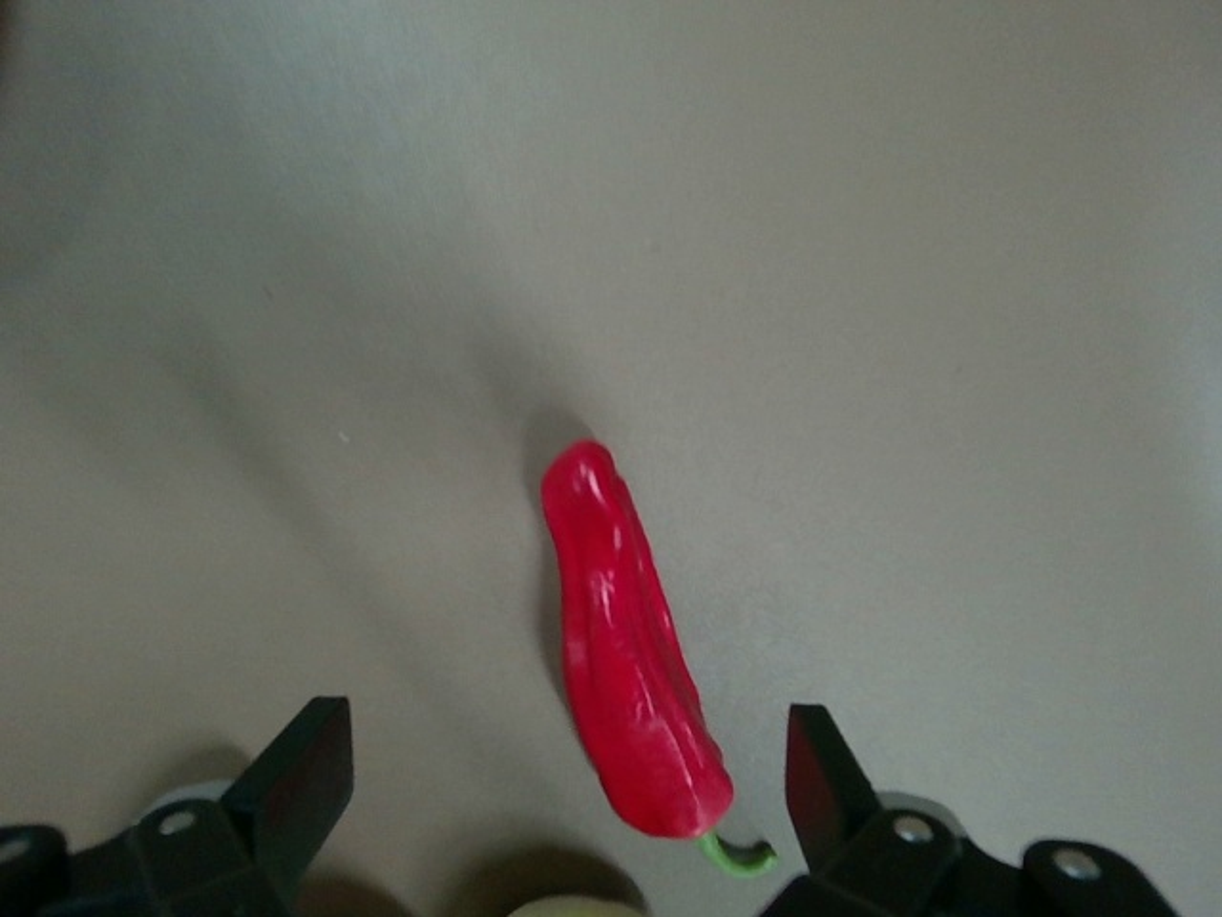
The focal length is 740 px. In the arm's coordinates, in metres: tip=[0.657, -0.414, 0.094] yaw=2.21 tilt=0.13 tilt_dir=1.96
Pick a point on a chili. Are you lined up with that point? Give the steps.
Chili: at (629, 650)
Where the gripper would land: (556, 641)
Error right in the picture ≈ 0.021 m
Error up in the picture ≈ -0.002 m
Picture right, in the arm's axes = (cos(yaw), sin(yaw)) = (cos(2.21), sin(2.21)) = (-0.597, 0.803)
Picture up, in the arm's axes = (-sin(yaw), cos(yaw)) = (-0.803, -0.597)
Move = error right · picture right + error up · picture up = 0.021 · (-0.597, 0.803) + (-0.002) · (-0.803, -0.597) = (-0.011, 0.018) m
Target = tip + move = (0.657, -0.414) + (-0.011, 0.018) = (0.646, -0.396) m
Distance to move = √((-0.011)² + 0.018²) = 0.021 m
Lined up (within 0.02 m)? 0.021 ≥ 0.02, so no
